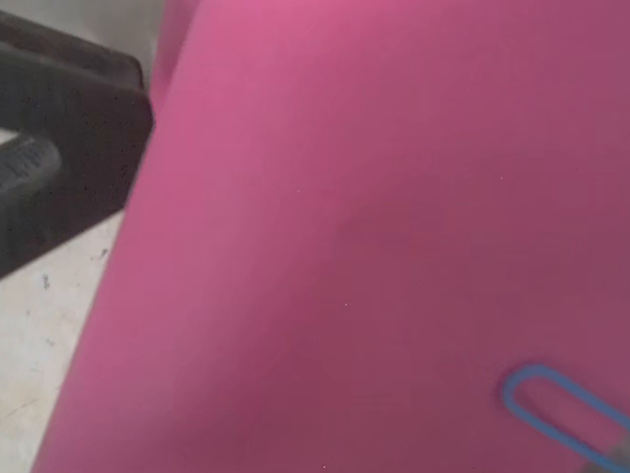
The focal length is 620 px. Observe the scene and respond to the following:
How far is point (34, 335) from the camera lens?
160 mm

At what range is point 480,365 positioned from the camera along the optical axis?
92 millimetres

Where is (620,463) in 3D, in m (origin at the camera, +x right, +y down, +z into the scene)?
(0.039, 0.027, 0.093)

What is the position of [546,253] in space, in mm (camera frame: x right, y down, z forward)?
(29, 2, 86)

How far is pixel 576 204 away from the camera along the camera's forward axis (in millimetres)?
84

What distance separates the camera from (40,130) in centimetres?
7.9

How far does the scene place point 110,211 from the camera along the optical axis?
0.303ft

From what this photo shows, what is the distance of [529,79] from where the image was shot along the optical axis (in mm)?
80

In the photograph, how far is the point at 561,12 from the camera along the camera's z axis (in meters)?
0.077

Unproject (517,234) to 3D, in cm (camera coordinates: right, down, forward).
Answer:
(2.5, -0.1, 8.6)

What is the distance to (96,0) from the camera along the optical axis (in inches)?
5.17

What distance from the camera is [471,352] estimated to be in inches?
3.61
